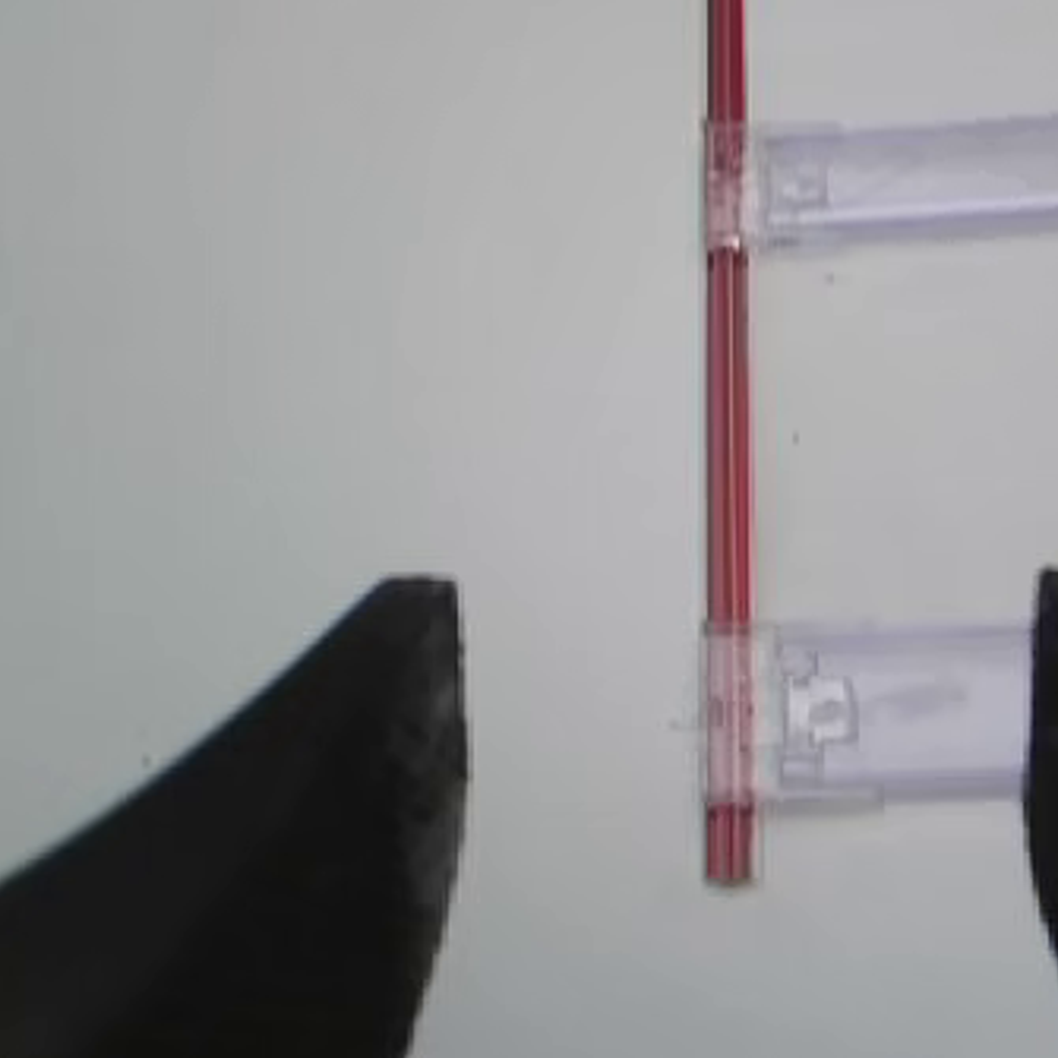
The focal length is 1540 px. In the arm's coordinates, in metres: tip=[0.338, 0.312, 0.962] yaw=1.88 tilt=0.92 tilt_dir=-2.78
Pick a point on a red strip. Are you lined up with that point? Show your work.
Red strip: pixel (727, 431)
Going straight down, the gripper lands at: (808, 1032)
Error right in the image ~ -0.015 m
Error up in the image ~ 0.131 m
Image right, in the arm's axes = (cos(yaw), sin(yaw)) = (cos(1.88), sin(1.88)) = (-0.304, 0.953)
Image up, in the arm's axes = (-sin(yaw), cos(yaw)) = (-0.953, -0.304)
Move = error right * image right + error up * image up = -0.015 * (-0.304, 0.953) + 0.131 * (-0.953, -0.304) = (-0.120, -0.054) m
Target = tip + move = (0.338, 0.312) + (-0.120, -0.054) = (0.218, 0.258) m
Distance to move = sqrt((-0.120)**2 + (-0.054)**2) = 0.132 m
Lined up (within 0.02 m)? 0.132 >= 0.02, so no
